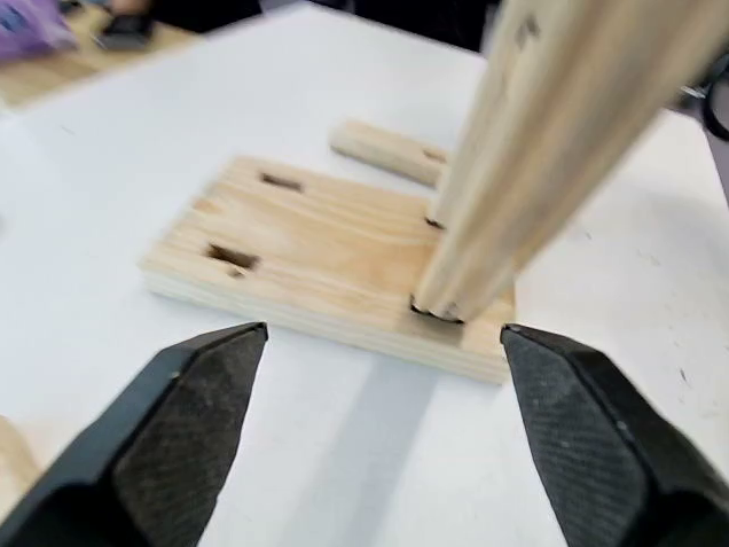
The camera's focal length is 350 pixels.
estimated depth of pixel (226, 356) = 0.075 m
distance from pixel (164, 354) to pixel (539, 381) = 0.077 m
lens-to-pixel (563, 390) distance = 0.065 m
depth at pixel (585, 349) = 0.066 m
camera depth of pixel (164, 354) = 0.065 m
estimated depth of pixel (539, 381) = 0.074 m
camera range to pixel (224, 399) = 0.074 m
